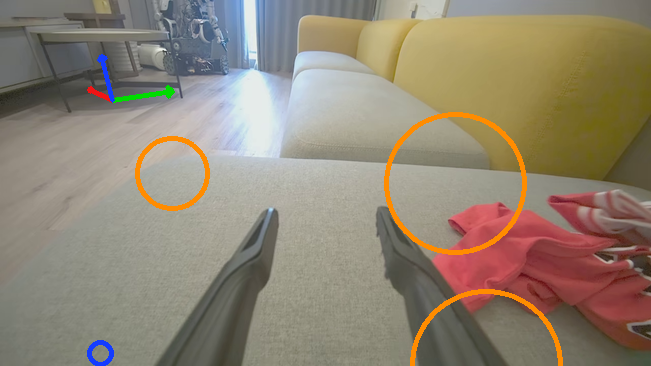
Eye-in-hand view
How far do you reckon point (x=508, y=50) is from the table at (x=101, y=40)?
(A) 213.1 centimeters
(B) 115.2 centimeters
(A) 213.1 centimeters

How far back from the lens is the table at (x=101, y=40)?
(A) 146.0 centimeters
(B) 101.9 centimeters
(A) 146.0 centimeters

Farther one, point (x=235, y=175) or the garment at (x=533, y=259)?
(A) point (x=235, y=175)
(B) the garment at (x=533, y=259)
(A) point (x=235, y=175)

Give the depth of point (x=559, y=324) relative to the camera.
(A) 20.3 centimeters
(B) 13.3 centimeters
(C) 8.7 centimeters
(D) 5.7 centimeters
(A) 20.3 centimeters

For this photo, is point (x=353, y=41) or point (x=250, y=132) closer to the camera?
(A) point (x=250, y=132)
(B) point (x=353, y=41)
(A) point (x=250, y=132)

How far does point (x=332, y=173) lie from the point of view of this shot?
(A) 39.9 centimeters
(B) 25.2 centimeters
(A) 39.9 centimeters

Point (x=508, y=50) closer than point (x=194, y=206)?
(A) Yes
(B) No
(B) No

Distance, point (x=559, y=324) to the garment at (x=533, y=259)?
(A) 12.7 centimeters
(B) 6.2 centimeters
(B) 6.2 centimeters

